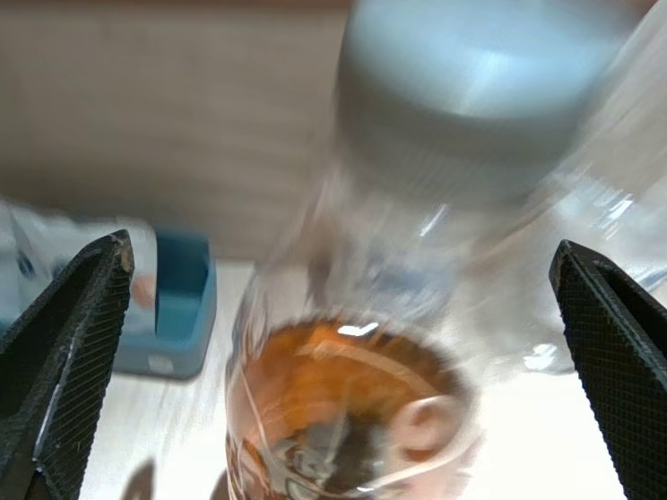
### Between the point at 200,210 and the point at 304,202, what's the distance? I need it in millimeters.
approx 57 millimeters

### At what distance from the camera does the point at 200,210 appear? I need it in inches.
Maybe 12.5 inches.

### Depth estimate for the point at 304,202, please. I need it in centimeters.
About 31.4 centimeters from the camera.

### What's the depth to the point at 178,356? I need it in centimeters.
That's 27.4 centimeters.

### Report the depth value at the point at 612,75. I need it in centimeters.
I'd say 21.9 centimeters.

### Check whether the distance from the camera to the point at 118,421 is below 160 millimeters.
no

